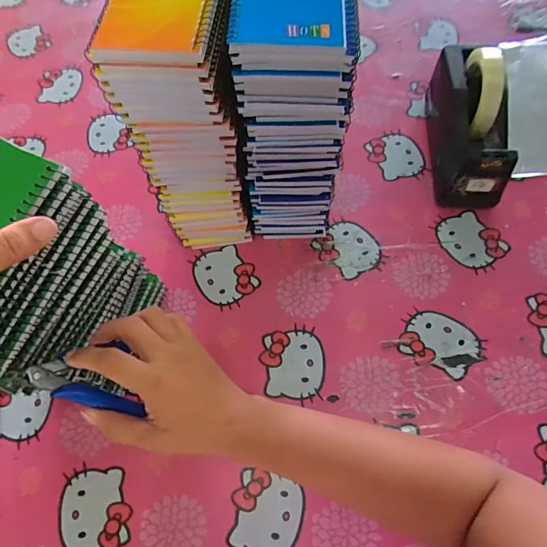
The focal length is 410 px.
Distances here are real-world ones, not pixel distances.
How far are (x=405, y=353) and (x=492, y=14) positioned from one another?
25.39 inches

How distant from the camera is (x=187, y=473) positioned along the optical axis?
1.414 feet

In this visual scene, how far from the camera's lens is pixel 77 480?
0.437 m

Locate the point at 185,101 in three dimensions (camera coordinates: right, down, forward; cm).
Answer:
(-7.0, -13.8, 32.5)

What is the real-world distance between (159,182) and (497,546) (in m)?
0.439

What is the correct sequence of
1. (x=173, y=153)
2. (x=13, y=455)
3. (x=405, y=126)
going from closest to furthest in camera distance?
(x=173, y=153) < (x=13, y=455) < (x=405, y=126)

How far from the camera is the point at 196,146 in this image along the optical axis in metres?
0.377

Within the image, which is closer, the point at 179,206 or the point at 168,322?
the point at 168,322

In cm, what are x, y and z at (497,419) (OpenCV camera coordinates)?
(24.1, 15.7, 43.7)

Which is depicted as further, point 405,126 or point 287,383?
point 405,126

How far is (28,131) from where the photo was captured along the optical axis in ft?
2.095

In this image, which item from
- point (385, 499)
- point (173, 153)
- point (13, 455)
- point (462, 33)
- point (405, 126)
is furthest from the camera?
point (462, 33)

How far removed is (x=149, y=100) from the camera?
1.081 feet

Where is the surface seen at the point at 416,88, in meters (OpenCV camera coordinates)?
(0.224, -0.290, 0.637)

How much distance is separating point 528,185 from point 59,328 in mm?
596

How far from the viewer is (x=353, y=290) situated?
0.506m

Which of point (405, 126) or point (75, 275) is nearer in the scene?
point (75, 275)

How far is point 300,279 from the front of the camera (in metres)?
0.518

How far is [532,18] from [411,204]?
0.452 m

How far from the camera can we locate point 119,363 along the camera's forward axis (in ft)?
0.905

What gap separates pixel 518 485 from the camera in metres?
0.300

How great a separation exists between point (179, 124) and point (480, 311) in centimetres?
39.7

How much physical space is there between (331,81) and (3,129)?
0.578 m
